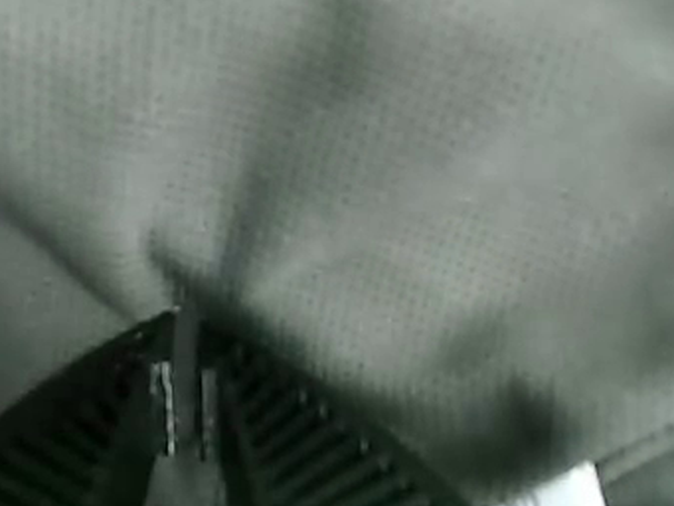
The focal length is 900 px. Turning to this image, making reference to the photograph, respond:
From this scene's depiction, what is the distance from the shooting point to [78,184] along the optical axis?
0.431ft

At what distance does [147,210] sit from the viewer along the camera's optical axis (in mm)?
136

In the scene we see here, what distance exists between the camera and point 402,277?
0.473 feet

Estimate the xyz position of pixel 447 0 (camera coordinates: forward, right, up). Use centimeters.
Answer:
(12.8, 1.6, 3.6)

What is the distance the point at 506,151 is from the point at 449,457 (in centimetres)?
5.2

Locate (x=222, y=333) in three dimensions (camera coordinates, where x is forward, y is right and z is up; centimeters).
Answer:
(14.4, -1.8, -1.3)

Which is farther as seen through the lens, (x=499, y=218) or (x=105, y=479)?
(x=499, y=218)

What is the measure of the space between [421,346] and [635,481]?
0.147 feet

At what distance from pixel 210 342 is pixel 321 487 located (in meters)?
0.035

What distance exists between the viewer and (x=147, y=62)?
0.415 feet

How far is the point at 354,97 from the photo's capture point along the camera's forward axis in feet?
0.438

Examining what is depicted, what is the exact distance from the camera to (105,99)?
5.00 inches

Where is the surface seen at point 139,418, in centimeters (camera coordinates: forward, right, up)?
(12.6, -2.8, -2.3)

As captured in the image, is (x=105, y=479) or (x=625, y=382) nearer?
(x=105, y=479)

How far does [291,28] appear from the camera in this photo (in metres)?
0.129

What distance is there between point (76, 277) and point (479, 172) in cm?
6.6

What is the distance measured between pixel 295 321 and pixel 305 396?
0.017 meters

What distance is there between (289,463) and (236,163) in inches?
1.78

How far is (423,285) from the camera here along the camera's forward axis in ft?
0.476

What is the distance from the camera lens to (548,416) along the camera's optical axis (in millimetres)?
153

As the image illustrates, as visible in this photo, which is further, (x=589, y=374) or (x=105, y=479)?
(x=589, y=374)
